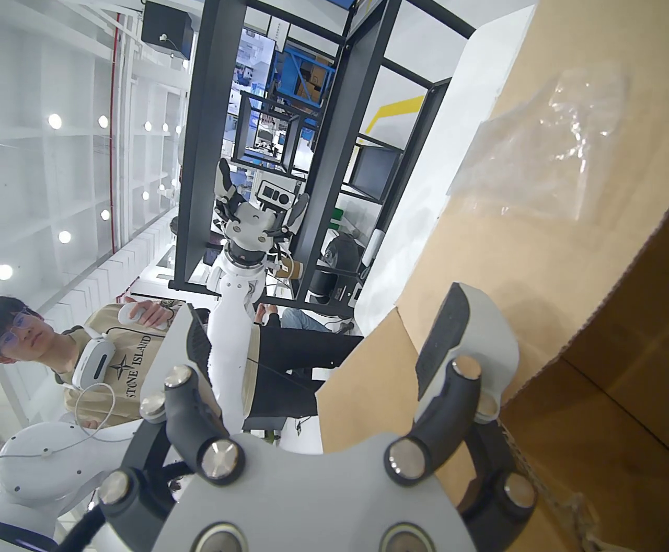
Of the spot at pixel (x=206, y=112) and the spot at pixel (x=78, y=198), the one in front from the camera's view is the spot at pixel (x=206, y=112).
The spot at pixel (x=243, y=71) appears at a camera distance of 9 feet.
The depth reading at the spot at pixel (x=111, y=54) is 10 feet.
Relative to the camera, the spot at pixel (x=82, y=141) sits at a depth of 10 feet.
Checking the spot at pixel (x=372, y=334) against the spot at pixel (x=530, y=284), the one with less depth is the spot at pixel (x=530, y=284).
